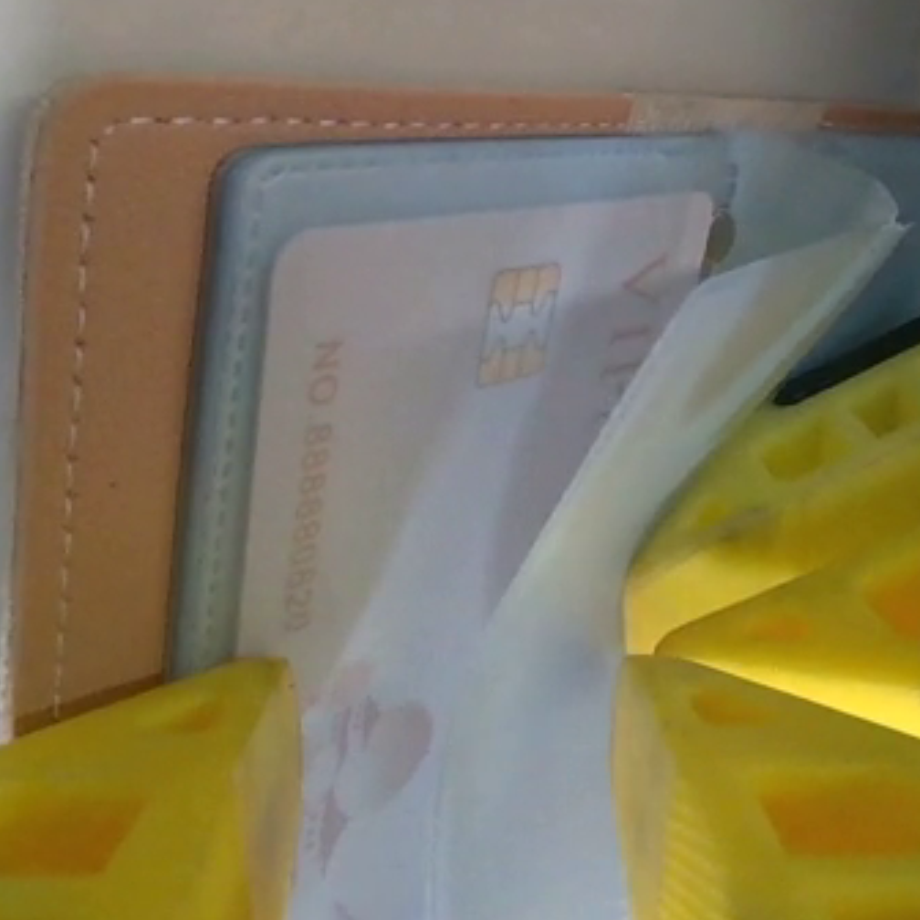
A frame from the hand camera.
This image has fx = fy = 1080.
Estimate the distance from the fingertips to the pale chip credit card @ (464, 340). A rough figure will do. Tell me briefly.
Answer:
approx 3cm
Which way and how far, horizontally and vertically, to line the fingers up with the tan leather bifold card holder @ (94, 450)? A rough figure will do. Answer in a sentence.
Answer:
It needs 3cm to the left and 3cm up.
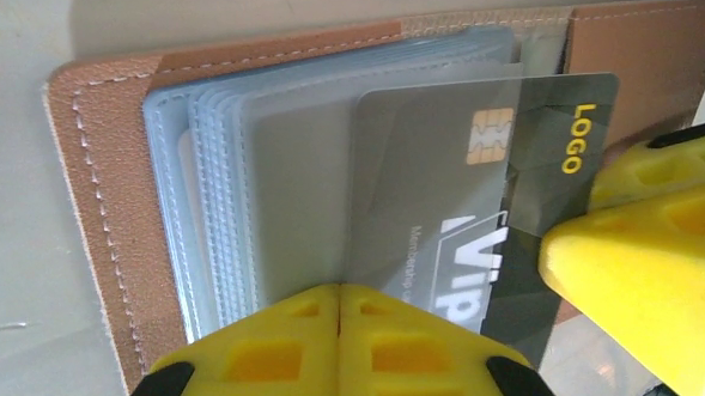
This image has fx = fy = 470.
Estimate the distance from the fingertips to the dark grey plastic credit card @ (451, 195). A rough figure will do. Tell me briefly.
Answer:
approx 3cm
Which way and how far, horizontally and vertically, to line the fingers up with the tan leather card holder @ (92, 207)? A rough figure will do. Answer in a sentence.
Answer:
It needs 4cm to the left and 3cm up.
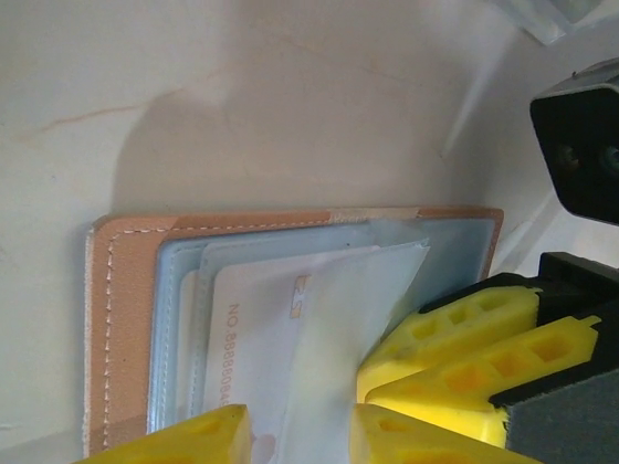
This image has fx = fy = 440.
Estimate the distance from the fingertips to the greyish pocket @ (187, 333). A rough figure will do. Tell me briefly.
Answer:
approx 3cm
